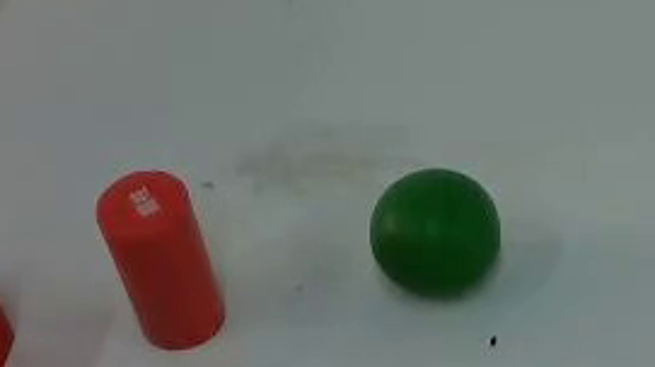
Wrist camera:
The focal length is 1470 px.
Can I get the width of the green ball at pixel (436, 220), in mm? Roughly is fine. Leave out the unit. 43
Width across the red cylinder at pixel (146, 216), please. Measure in mm. Roughly is fine. Leave out the unit. 28
